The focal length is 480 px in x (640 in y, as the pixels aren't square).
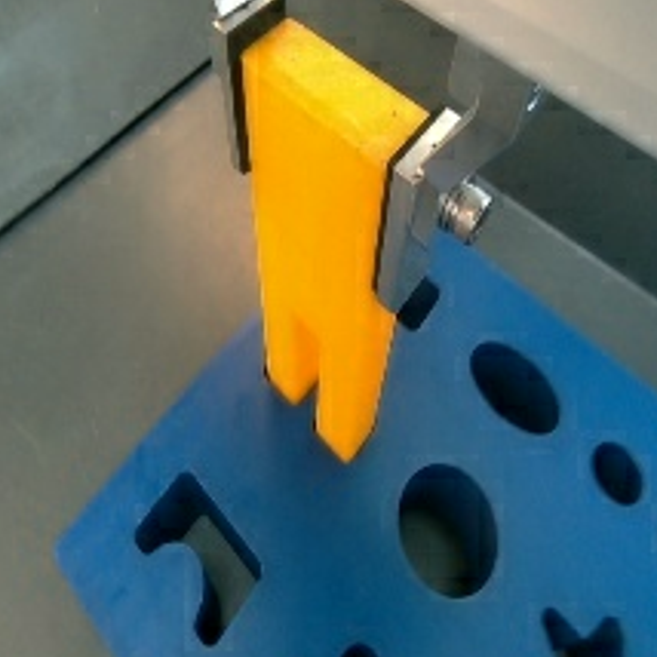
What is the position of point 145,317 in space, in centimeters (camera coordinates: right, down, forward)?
(-11.5, -0.5, 29.5)

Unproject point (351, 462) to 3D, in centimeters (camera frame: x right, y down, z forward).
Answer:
(1.0, 4.4, 21.6)

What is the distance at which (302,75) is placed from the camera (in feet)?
0.380

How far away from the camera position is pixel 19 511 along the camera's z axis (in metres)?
0.243

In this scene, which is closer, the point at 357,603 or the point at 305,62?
the point at 305,62

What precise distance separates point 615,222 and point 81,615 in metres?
0.359

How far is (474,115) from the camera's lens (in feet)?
0.311

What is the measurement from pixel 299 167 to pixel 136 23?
1.059 ft

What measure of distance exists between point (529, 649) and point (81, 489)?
0.219m

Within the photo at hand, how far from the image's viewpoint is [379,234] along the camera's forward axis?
0.118 metres

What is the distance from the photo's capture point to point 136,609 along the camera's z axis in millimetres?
185

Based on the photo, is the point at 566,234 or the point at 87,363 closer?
the point at 87,363

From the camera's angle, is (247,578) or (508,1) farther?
(247,578)

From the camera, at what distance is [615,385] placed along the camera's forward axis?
0.240m

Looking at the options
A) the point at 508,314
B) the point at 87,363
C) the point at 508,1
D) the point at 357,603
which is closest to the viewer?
the point at 508,1

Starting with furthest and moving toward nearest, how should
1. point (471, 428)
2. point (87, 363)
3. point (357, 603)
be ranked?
point (87, 363) → point (471, 428) → point (357, 603)

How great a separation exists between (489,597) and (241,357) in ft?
0.436

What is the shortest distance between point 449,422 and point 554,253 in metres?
0.166

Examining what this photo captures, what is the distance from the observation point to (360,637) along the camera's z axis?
0.615ft

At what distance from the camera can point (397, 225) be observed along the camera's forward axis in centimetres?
11.0

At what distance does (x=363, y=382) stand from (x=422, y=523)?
0.108 m

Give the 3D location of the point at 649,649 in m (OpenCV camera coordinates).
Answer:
(0.122, 0.092, 0.193)

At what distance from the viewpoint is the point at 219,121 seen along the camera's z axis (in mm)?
373
